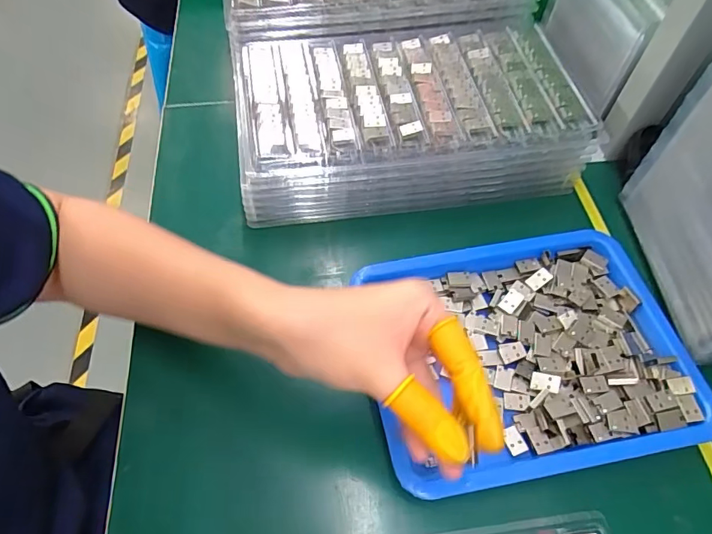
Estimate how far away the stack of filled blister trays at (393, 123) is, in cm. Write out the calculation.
Endpoints: (238, 146), (598, 120)
Actual size: about 33.0 cm
Size in the image = sqrt((598 - 238)^2 + (146 - 120)^2) = 361 px
Focal length: about 460 px
Depth = focal length * actual size / size in the image = 460 * 33.0 / 361 = 42.0 cm
